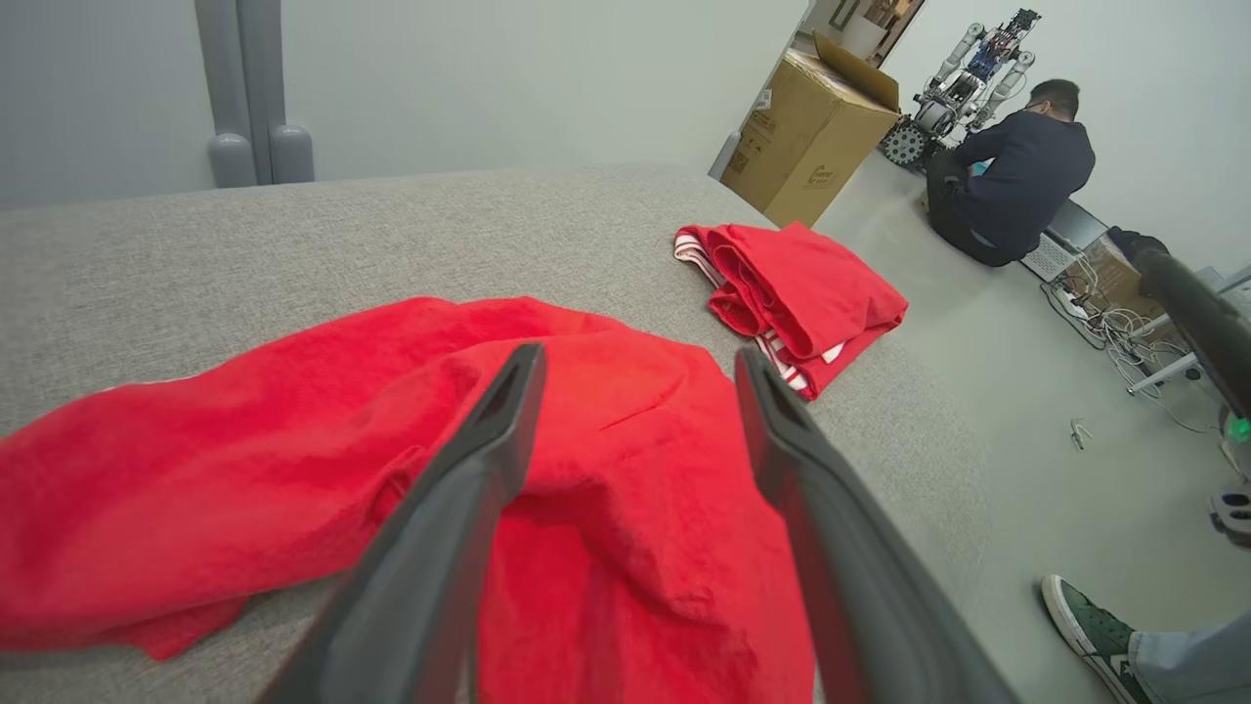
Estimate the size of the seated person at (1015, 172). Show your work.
True size ≈ 40.4 cm
Opposite edges: (986, 129), (1050, 224)
Size in pixels = √((1050 - 986)² + (224 - 129)²) = 115 px
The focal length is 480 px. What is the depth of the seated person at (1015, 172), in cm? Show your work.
Depth = focal length · true size / size in pixels = 480 · 40.4 / 115 = 168.6 cm
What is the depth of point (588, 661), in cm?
14.3
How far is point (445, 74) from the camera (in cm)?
54.8
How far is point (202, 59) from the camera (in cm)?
40.6
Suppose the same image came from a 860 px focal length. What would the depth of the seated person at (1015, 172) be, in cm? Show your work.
Depth = focal length · true size / size in pixels = 860 · 40.4 / 115 = 302.1 cm
